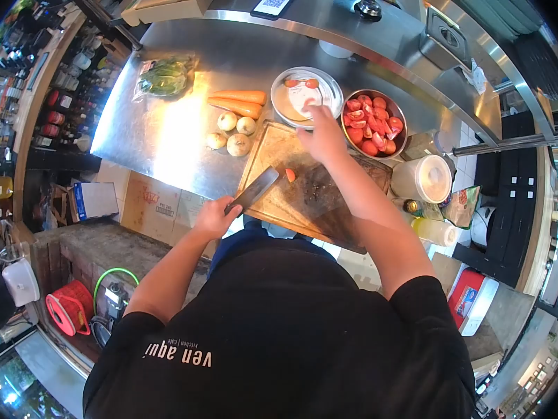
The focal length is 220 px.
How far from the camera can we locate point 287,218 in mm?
645

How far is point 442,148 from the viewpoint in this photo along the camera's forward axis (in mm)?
454

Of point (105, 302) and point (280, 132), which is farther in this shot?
point (105, 302)

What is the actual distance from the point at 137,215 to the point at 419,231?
68.10 inches

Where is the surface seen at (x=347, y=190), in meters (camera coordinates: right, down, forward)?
(0.140, -0.038, 0.422)

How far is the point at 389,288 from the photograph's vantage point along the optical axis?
327 millimetres

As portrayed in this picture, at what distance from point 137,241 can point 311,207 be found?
4.168 ft

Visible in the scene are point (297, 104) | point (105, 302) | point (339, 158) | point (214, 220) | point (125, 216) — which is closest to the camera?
point (339, 158)

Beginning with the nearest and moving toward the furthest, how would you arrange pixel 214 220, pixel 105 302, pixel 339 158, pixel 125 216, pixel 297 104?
pixel 339 158
pixel 214 220
pixel 297 104
pixel 105 302
pixel 125 216

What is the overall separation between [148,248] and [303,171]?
3.870 feet

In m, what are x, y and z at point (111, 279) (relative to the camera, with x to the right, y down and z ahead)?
(-0.820, 0.345, 0.778)

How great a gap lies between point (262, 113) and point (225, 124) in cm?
12.6

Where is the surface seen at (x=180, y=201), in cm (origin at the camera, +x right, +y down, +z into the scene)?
(-69.2, -5.6, 141.2)

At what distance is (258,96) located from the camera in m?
0.614

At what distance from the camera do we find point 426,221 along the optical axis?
59.1 centimetres

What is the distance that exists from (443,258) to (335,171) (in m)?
1.963

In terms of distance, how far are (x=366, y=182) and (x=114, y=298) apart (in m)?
1.093

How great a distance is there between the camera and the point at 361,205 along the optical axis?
1.305 feet

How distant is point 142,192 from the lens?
139.2 centimetres

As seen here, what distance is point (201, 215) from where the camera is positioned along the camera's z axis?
54.1 cm

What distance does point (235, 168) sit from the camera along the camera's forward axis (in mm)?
654

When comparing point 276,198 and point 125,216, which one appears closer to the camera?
point 276,198

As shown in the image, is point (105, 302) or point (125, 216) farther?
point (125, 216)
